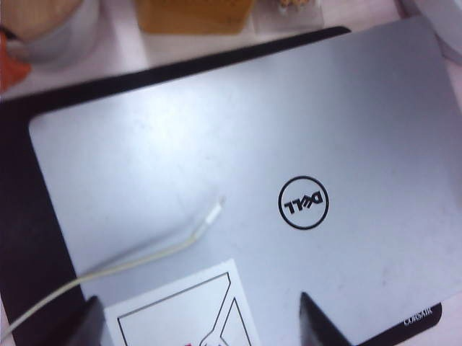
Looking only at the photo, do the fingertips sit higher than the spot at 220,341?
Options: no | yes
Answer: yes
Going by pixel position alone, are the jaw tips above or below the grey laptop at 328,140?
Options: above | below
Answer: below
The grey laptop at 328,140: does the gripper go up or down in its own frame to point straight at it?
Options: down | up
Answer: down
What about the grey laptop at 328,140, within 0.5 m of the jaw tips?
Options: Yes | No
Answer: Yes
